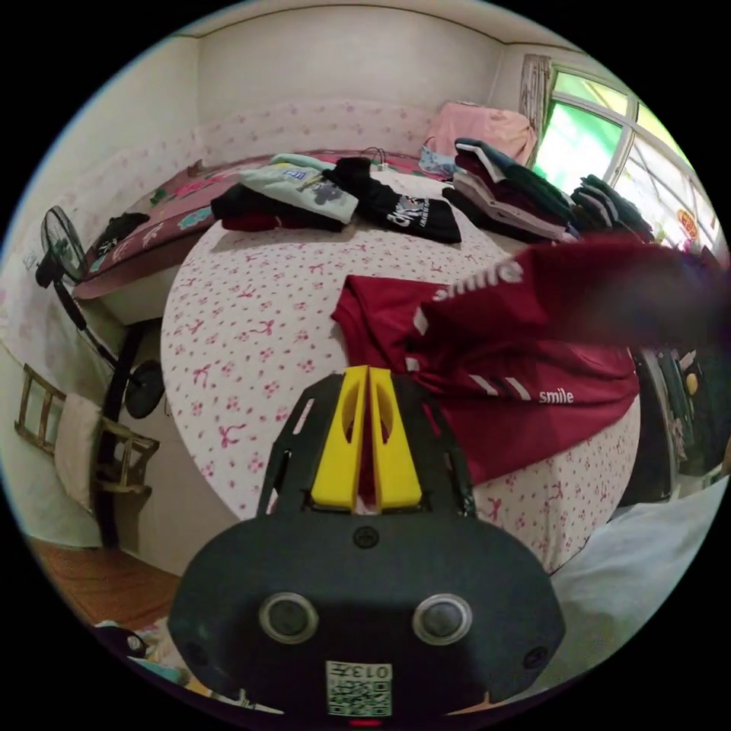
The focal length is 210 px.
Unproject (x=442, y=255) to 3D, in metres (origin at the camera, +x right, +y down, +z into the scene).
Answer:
(0.136, -0.211, 0.351)

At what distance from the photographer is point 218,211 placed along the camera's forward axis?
0.267 metres

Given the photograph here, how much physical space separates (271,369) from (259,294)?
124mm

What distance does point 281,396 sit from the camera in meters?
0.200

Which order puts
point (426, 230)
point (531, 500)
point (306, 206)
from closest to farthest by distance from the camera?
point (531, 500) → point (306, 206) → point (426, 230)

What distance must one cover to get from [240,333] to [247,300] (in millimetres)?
57

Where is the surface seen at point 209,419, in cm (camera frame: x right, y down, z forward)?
(-16.2, 5.1, 17.8)

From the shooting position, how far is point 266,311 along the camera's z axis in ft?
0.813

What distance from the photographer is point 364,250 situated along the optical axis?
0.329m

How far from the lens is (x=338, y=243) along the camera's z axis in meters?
0.334

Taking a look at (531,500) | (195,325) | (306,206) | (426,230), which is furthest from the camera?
(426,230)

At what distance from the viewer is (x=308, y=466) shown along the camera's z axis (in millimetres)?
69

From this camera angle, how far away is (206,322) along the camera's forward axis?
0.233 meters

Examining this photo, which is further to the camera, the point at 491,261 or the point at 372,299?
the point at 491,261

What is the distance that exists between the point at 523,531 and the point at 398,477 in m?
0.221

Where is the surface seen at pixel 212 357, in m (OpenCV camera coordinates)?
(-0.183, -0.014, 0.211)

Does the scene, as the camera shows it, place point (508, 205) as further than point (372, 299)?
Yes

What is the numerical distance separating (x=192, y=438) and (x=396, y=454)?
214 mm

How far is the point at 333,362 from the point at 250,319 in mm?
124

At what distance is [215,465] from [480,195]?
73.9 cm

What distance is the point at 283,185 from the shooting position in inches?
10.47

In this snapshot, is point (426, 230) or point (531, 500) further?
point (426, 230)

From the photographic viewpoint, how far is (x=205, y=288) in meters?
0.263
